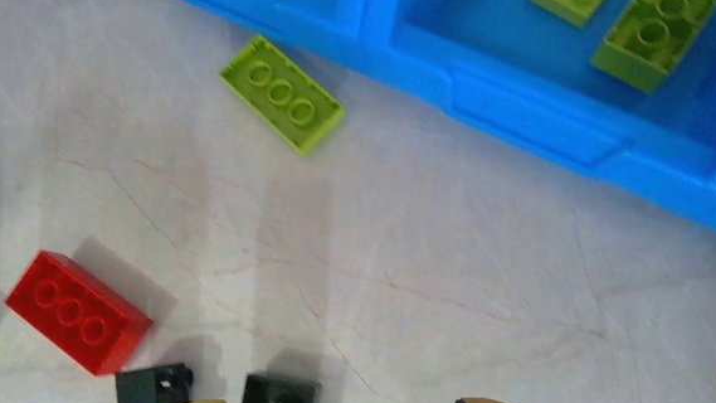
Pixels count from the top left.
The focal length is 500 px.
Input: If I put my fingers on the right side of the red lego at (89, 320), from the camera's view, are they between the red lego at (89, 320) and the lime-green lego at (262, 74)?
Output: yes
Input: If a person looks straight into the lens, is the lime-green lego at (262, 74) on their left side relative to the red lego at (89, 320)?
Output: yes
